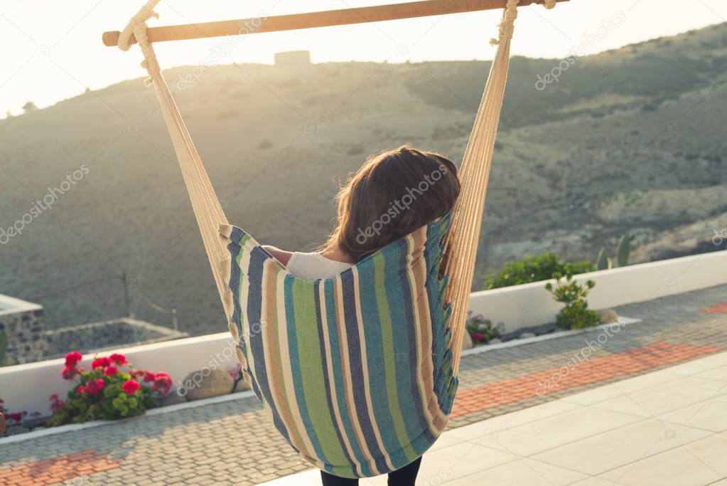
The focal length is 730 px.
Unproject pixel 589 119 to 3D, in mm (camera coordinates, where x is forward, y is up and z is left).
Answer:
(32500, 5524, -10095)

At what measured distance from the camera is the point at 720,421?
10.1 feet

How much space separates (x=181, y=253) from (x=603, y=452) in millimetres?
20855

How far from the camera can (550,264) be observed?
6539mm

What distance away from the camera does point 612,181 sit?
88.9 feet

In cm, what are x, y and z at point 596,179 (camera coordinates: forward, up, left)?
(2744, 239, -879)

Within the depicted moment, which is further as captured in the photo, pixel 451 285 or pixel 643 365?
pixel 643 365

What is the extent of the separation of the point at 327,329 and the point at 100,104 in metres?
39.2

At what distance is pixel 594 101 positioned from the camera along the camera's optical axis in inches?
1351

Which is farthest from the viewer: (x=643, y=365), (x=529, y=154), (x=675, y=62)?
(x=675, y=62)

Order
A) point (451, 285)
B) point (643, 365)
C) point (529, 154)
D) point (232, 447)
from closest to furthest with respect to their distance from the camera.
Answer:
point (451, 285)
point (232, 447)
point (643, 365)
point (529, 154)

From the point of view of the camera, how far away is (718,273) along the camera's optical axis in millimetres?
7195

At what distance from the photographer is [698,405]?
334 centimetres

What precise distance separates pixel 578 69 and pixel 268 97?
1583cm

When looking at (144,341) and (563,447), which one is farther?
(144,341)

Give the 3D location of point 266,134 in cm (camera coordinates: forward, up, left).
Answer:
(3228, 482, 429)

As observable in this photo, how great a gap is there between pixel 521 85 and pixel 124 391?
3489cm

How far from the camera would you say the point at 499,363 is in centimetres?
488

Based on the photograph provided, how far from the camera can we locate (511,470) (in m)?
2.72

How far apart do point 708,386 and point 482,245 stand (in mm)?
18699

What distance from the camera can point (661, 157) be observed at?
28.4 meters

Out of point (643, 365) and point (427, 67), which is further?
point (427, 67)

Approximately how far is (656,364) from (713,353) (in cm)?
44
